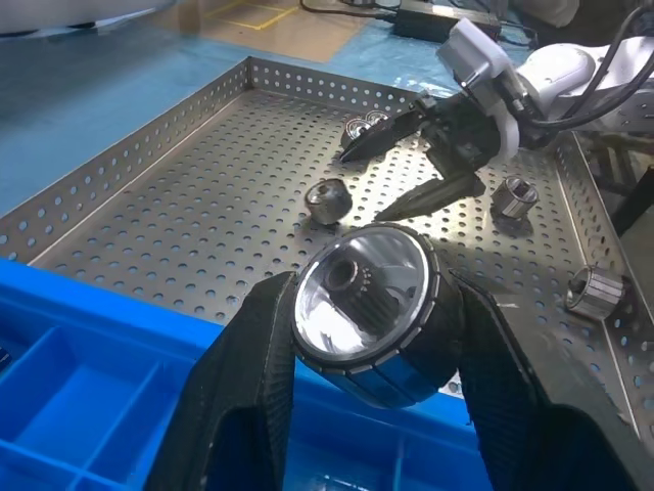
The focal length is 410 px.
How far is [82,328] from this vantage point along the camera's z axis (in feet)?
0.596

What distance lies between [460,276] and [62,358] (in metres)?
0.192

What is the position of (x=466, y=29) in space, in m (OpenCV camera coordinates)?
(0.090, -0.142, 0.252)

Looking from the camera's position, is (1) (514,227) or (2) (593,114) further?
(1) (514,227)

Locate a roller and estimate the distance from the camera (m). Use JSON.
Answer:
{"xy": [368, 308], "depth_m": 0.088}

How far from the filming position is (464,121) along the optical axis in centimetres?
28.8

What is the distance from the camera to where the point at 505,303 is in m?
0.077

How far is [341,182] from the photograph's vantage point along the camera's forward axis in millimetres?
327

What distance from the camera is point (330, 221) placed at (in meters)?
0.324

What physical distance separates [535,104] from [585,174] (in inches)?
5.86

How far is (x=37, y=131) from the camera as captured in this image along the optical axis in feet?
1.230

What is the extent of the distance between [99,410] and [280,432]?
160 mm

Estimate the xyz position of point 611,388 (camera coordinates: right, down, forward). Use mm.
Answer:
(181, 87, 250)

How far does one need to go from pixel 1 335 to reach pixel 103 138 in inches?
9.32

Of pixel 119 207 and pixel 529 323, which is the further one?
pixel 119 207

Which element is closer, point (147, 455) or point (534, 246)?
point (147, 455)

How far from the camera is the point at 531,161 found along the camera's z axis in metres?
0.461

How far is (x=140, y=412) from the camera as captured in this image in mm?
171
